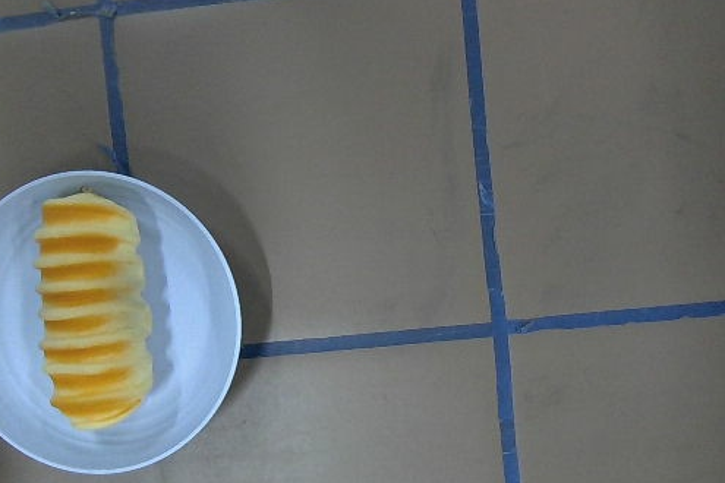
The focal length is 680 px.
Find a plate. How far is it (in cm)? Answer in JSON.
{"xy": [189, 291], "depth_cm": 46.5}
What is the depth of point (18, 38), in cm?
46.4
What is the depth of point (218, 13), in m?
0.46
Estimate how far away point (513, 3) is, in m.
0.44
